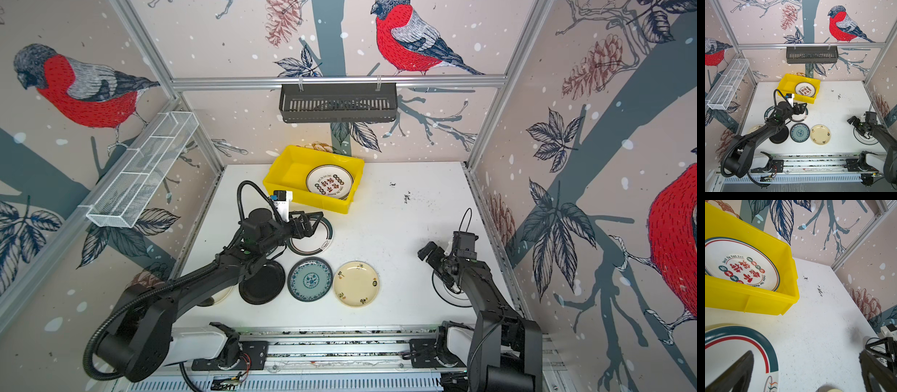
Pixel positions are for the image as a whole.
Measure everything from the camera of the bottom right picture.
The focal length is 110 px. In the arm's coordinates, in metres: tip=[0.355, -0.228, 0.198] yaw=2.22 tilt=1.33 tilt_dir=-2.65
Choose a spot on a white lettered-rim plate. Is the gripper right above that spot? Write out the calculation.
White lettered-rim plate: pixel (711, 358)
Spot straight below the gripper: (751, 390)
Error right in the image: about -0.081 m
Error up in the image: about 0.035 m
Image right, in the arm's axes = (cos(yaw), sin(yaw)) = (cos(2.22), sin(2.22)) = (-0.605, 0.797)
Image up, in the arm's axes = (-sin(yaw), cos(yaw)) = (-0.797, -0.605)
Move = error right * image right + error up * image up = -0.081 * (-0.605, 0.797) + 0.035 * (-0.797, -0.605) = (0.021, -0.086) m
Goal = tip + move = (0.355, -0.228) + (0.021, -0.086) = (0.376, -0.314) m
Distance to move = sqrt(0.021^2 + (-0.086)^2) = 0.089 m
Lined up (within 0.02 m)? 0.089 >= 0.02, so no
